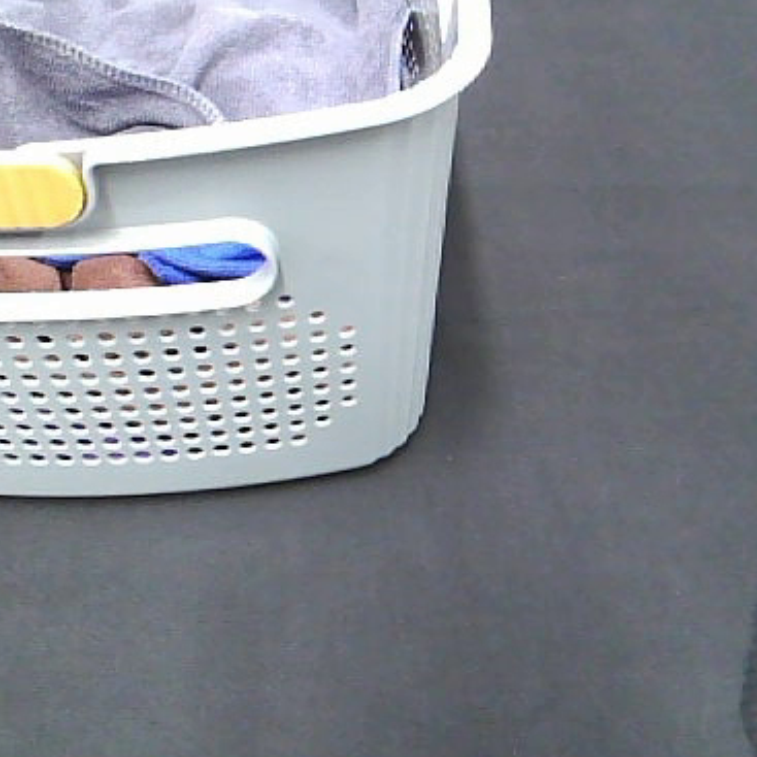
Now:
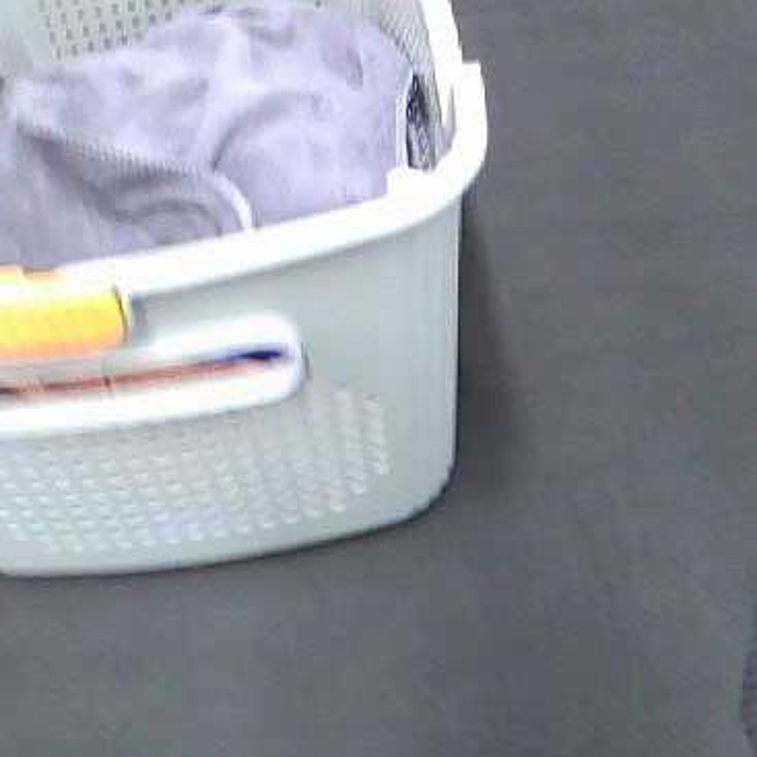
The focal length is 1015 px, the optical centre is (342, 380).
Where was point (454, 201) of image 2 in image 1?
[454, 100]
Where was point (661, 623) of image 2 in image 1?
[627, 588]
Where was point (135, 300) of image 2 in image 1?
[96, 166]
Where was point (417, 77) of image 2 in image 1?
[414, 16]
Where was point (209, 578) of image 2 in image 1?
[156, 512]
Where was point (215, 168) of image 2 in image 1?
[197, 89]
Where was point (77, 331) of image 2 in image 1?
[30, 199]
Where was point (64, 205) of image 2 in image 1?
[32, 109]
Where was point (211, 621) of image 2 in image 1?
[154, 557]
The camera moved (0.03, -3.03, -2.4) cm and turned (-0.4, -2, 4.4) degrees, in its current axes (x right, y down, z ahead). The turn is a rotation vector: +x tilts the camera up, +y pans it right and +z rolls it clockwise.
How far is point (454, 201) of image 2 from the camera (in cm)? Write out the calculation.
Match in image 1: (454, 100)
Lens distortion: small
Without the rotation = (454, 100) rotated by (0.4, 2, -4.4) degrees = (468, 82)
Parallax in y = 82 - 201 = -119 px
Pixels from centre = 82 - 380 = -298 px
Depth = (focal length * move down - pixels from centre * move ahead) / parallax = (1015 * (-3.03) - (-298) * (-2.4)) / (-119) = (-3075.45 - 715.2) / (-119) = -3790.65 / (-119) = 31.9 cm
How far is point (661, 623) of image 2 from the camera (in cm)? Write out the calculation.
Match in image 1: (627, 588)
Lens distortion: small
Without the rotation = (627, 588) rotated by (0.4, 2, -4.4) degrees = (680, 559)
Parallax in y = 559 - 623 = -64 px
Pixels from centre = 559 - 380 = 179 px
Depth = (focal length * move down - pixels from centre * move ahead) / parallax = (1015 * (-3.03) - 179 * (-2.4)) / (-64) = (-3075.45 - (-429.6)) / (-64) = -2645.85 / (-64) = 41.3 cm
